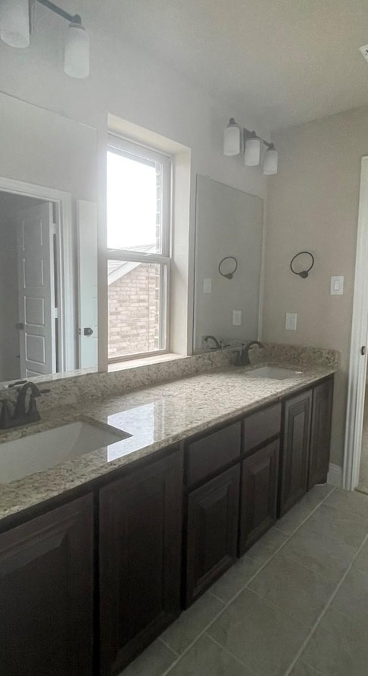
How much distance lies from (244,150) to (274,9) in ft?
2.88

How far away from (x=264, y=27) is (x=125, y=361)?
173 cm

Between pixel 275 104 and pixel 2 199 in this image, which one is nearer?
pixel 2 199

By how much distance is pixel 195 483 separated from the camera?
1450 millimetres

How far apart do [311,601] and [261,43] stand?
2520 millimetres

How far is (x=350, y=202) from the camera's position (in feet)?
7.49

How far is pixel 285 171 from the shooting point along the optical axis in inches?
101

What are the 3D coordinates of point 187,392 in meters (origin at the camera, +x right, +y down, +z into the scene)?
(0.02, 0.26, 1.82)

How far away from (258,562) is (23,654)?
46.4 inches

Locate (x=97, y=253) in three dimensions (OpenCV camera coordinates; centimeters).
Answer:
(-40, -40, 167)

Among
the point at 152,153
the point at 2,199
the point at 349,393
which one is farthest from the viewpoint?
the point at 349,393

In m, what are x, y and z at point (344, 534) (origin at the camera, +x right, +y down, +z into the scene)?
(0.87, 1.06, 2.03)

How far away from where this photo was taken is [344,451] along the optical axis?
247 cm

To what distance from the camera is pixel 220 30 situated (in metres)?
1.53

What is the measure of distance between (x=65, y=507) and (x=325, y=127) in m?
2.62

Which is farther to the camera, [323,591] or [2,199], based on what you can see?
[323,591]

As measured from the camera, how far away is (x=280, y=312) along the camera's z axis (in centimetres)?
271

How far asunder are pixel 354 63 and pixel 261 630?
2608 millimetres

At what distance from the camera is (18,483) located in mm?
999

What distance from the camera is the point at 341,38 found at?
1552 millimetres

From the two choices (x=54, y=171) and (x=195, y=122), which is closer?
(x=54, y=171)

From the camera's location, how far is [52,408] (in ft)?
5.14

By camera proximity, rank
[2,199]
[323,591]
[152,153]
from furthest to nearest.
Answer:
[152,153] > [323,591] > [2,199]
